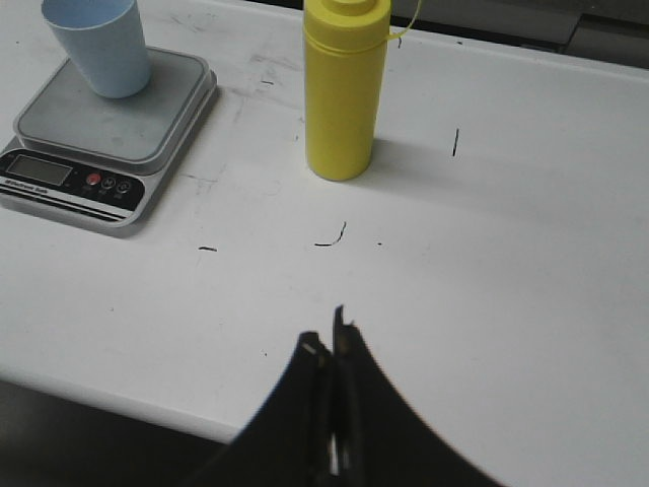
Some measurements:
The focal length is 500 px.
which is deeper the surface at [463, 135] or the surface at [602, 462]
Return JSON.
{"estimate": "surface at [463, 135]"}
Depth to the surface at [285, 348], please. I need it in centimetres. A rough figure will do. Return JSON.
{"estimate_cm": 38}
Which has more distance from the camera: the surface at [625, 303] or the surface at [83, 77]? Return JSON.
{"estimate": "surface at [83, 77]"}
Camera distance of the surface at [179, 331]? I need it in centimetres. A rough figure will do. Return JSON.
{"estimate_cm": 39}
what is distance between the surface at [459, 403] and the surface at [285, 348]
I need it in centimetres. A rough figure will do. Return JSON.
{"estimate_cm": 13}
Please tell me the depth of the surface at [459, 403] as seen from the camera. I need it in centimetres. A rough figure will do. Return JSON.
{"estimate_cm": 36}
